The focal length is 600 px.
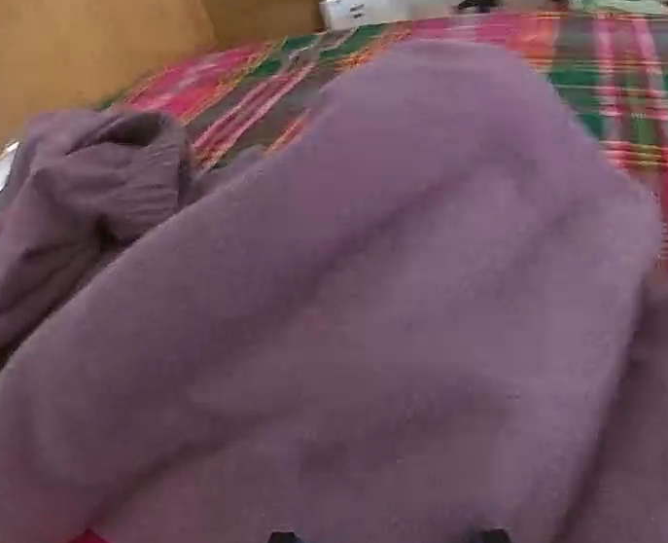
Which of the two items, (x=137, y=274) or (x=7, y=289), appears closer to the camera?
(x=137, y=274)

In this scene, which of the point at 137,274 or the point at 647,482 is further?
the point at 137,274

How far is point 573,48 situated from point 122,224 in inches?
13.50

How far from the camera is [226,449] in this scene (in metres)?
0.146

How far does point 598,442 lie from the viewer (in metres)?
0.128

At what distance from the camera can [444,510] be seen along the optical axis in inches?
4.49

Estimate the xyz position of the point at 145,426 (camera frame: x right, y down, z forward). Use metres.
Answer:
(-0.051, 0.039, 0.149)

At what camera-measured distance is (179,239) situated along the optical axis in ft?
0.479

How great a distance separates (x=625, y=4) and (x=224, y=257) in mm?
1087

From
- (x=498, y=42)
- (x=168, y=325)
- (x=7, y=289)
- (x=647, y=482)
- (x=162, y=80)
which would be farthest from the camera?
(x=162, y=80)

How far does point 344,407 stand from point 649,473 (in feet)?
0.242

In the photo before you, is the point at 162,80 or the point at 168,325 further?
the point at 162,80

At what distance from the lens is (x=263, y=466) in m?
0.139

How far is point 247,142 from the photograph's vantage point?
0.392 meters

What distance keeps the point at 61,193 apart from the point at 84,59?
960 millimetres

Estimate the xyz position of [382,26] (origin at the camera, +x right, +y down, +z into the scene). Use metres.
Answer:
(0.043, -0.246, 0.559)

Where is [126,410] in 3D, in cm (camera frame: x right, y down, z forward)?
(-5.5, 3.4, 14.8)

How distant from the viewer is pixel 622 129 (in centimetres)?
29.1

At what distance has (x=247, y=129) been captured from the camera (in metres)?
0.411

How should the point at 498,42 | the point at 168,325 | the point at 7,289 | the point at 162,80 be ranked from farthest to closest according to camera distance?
the point at 162,80, the point at 498,42, the point at 7,289, the point at 168,325

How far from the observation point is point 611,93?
0.329 meters

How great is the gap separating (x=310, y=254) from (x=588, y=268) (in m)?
0.073

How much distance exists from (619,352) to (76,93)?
48.11 inches
